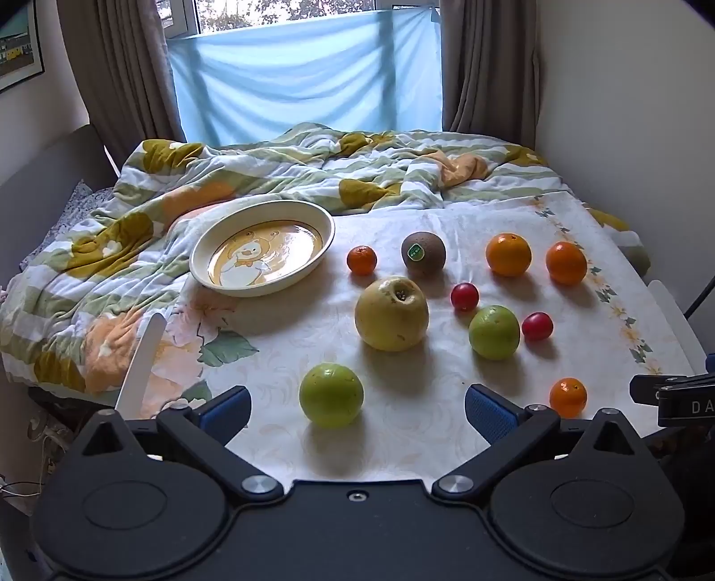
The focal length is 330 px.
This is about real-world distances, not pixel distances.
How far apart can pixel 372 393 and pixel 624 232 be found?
70.8 centimetres

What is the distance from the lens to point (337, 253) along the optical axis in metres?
0.427

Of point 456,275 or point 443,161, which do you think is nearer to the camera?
point 456,275

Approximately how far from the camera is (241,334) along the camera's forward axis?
0.344 m

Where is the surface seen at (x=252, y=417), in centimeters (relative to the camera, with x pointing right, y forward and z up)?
(-9.4, 27.9, -9.4)

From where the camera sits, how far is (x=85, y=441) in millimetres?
63

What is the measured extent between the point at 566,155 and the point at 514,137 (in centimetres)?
36.6

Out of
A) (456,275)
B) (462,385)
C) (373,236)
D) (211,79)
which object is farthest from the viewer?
(211,79)

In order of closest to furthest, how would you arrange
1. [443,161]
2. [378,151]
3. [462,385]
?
[462,385] < [443,161] < [378,151]

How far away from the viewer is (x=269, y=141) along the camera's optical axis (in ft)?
4.014

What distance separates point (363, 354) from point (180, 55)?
66.06 inches

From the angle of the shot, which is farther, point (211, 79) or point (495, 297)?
point (211, 79)

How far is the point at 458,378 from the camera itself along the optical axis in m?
0.291

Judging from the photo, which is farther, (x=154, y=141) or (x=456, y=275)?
(x=154, y=141)

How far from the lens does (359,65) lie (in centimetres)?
122.4

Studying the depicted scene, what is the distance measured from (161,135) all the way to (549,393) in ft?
5.565

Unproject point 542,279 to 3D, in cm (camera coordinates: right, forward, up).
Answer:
(23.2, 37.1, 4.2)

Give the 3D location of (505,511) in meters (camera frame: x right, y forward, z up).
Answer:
(0.027, 0.049, -0.037)

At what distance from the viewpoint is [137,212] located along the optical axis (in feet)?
2.713

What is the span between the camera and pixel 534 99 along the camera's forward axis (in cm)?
109.7

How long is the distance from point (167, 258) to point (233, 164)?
357mm

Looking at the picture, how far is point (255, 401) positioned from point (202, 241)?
0.839 ft

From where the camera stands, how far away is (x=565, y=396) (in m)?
0.239
